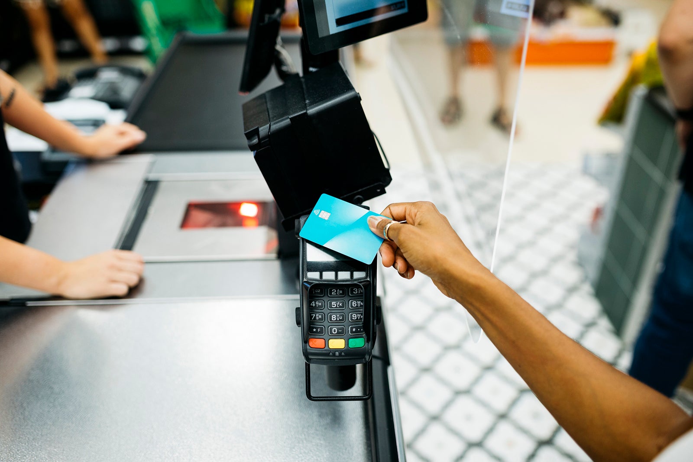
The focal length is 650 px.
How much farther from the viewer is the spot at pixel (195, 228) than the spot at pixel (312, 235)?
=> roughly 289 mm
Can you estimate how far the receipt printer seen at (314, 143) is from the card payment terminal seen at (335, 312)?
=> roughly 193 mm
what is distance of the receipt printer to the camera
=> roughly 731 mm
Distance of the spot at pixel (195, 228) relative to the teal credit card seen at (341, 228)?
=> roughly 364 mm
distance from camera to the teal credit card?
=> roughly 708 mm
What is the distance between the camera and the card payment terminal?
=> roughly 693 mm
Quick one: depth of the spot at pixel (348, 102)?
=> roughly 719 mm
Find the distance between the spot at pixel (344, 270) and the camera.
=> roughly 690 mm
